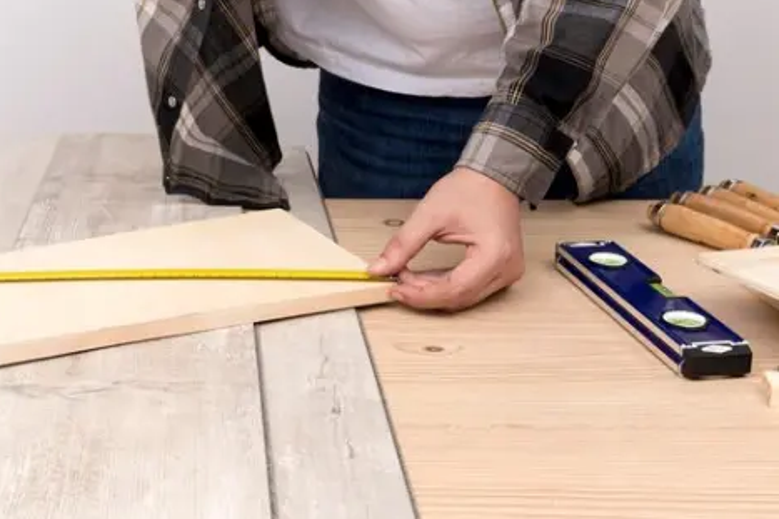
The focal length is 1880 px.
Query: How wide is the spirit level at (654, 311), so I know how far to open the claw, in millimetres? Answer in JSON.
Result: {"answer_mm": 45}
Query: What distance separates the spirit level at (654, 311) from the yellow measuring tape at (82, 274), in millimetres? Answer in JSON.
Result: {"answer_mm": 467}
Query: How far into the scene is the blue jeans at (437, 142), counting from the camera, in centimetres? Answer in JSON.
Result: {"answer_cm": 196.5}
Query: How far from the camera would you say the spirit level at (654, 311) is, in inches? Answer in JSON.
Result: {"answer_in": 59.2}
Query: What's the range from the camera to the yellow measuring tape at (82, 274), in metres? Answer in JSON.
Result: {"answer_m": 1.575}
